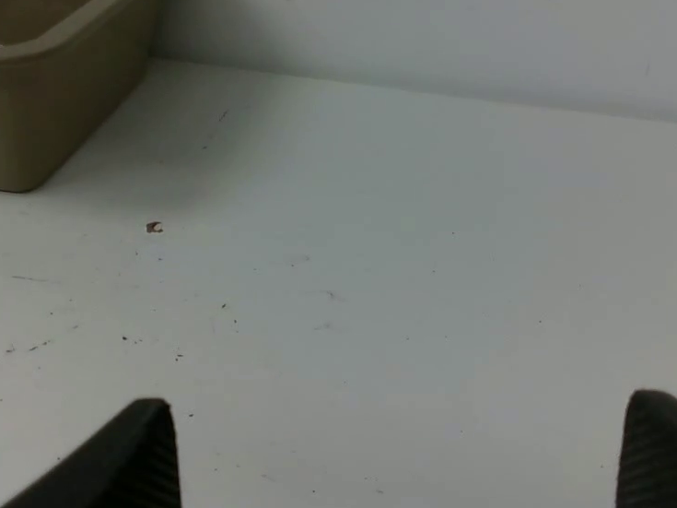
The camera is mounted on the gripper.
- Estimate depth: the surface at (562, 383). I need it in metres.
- approx. 0.352 meters
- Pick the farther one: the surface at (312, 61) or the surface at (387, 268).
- the surface at (312, 61)
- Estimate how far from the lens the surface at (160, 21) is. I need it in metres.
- approx. 0.591 meters
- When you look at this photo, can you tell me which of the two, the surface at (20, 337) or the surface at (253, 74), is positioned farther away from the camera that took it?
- the surface at (253, 74)
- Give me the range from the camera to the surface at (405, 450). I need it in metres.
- approx. 0.318 meters
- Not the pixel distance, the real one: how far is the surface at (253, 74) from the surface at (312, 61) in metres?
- approx. 0.043 meters
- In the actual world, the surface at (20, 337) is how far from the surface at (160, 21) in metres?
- approx. 0.306 meters
